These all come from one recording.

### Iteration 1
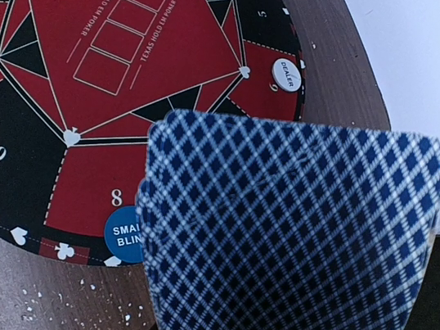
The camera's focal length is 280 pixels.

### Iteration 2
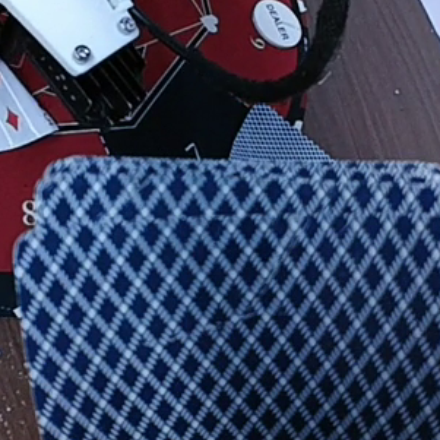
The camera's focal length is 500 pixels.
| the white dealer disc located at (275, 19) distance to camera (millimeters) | 404 |
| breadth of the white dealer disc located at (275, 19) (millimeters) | 48 |
